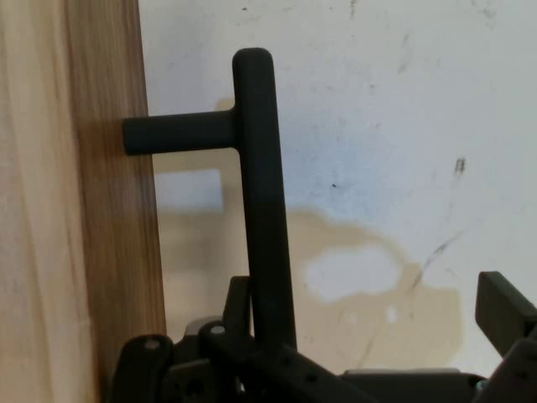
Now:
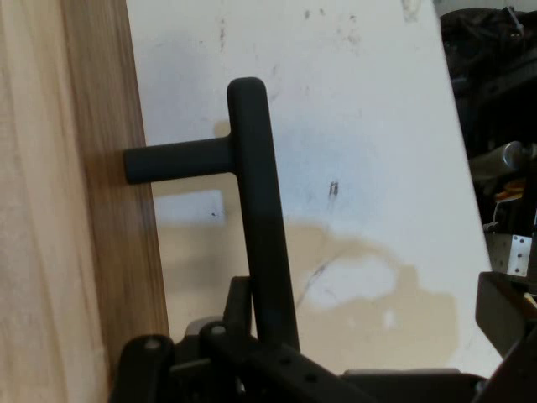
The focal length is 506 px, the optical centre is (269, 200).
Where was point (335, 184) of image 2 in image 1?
[461, 160]
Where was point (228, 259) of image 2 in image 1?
[348, 232]
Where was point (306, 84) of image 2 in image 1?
[437, 55]
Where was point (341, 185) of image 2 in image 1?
[468, 162]
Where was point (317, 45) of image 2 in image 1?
[450, 16]
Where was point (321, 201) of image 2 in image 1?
[446, 177]
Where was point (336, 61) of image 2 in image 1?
[468, 33]
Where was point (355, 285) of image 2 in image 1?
[477, 265]
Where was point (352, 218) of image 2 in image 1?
[478, 196]
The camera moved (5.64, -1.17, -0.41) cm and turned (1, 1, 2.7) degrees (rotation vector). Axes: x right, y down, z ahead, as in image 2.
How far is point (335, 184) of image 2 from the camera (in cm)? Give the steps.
In image 1: (461, 160)
Lens distortion: small
With the camera's turn undone = (461, 160) rotated by (-1, -1, -2.7) degrees = (449, 160)
Shift in x = 449 − 335 = 114 px
Pixels from centre = 449 − 269 = 180 px
Depth = (focal length × move right − pixels from centre × move ahead) / shift = (506 × 5.64 − 180 × (-0.41)) / 114 = (2853.84 − (-73.8)) / 114 = 2927.64 / 114 = 25.7 cm
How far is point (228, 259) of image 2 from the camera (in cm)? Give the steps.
In image 1: (348, 232)
Lens distortion: small
With the camera's turn undone = (348, 232) rotated by (-1, -1, -2.7) degrees = (341, 237)
Shift in x = 341 − 228 = 113 px
Pixels from centre = 341 − 269 = 72 px
Depth = (focal length × move right − pixels from centre × move ahead) / shift = (506 × 5.64 − 72 × (-0.41)) / 113 = (2853.84 − (-29.52)) / 113 = 2883.36 / 113 = 25.5 cm
